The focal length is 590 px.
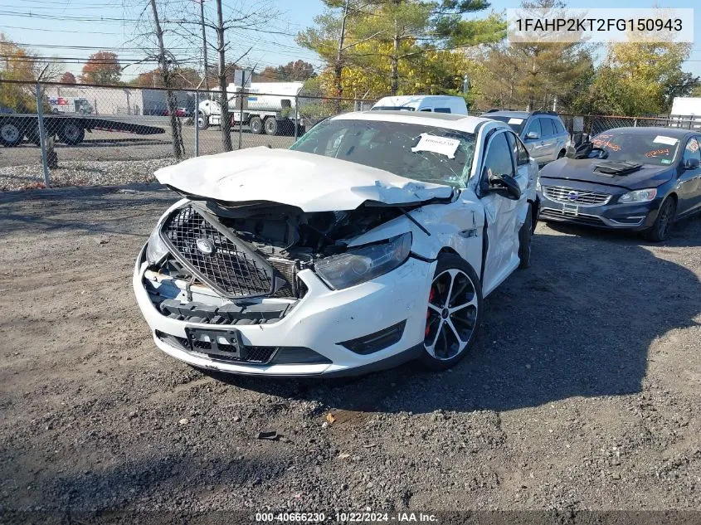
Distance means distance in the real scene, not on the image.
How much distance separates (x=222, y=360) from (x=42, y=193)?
7.53 m

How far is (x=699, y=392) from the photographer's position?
13.0ft

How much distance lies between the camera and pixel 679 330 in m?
5.07

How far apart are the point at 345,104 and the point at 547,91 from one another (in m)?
20.3

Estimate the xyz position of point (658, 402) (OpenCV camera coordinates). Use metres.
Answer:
(1.98, 0.90, 3.79)

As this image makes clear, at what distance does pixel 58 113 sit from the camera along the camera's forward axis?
16.1 m

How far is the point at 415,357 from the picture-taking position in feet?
11.9

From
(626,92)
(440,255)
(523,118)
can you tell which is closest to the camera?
(440,255)

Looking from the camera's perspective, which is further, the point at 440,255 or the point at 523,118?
the point at 523,118

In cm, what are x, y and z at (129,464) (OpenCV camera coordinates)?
(-109, 100, 289)

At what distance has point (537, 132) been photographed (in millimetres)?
14203

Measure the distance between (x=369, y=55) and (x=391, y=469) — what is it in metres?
25.2

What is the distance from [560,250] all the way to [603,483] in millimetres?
5167

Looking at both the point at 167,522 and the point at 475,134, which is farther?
the point at 475,134

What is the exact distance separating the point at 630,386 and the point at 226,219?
2931 millimetres

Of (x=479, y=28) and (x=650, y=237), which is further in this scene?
(x=479, y=28)

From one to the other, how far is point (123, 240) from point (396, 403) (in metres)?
4.71

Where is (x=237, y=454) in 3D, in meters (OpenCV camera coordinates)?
(-0.58, 0.99, 3.03)

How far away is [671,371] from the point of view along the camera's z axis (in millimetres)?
4258

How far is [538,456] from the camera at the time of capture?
3160 mm

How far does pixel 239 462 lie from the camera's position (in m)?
2.98

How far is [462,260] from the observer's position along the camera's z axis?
13.1 ft

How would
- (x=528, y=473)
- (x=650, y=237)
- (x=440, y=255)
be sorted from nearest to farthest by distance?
(x=528, y=473) → (x=440, y=255) → (x=650, y=237)
